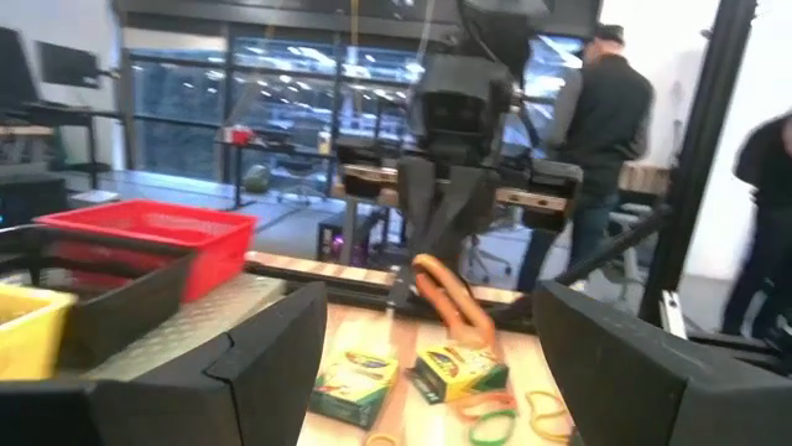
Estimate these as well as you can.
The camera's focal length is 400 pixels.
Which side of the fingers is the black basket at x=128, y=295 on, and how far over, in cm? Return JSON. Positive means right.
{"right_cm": -17.8}

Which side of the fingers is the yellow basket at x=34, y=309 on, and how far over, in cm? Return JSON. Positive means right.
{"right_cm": -20.4}

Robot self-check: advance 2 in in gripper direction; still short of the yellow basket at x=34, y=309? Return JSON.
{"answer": true}

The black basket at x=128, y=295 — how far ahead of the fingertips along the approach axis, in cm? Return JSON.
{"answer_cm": 12.0}

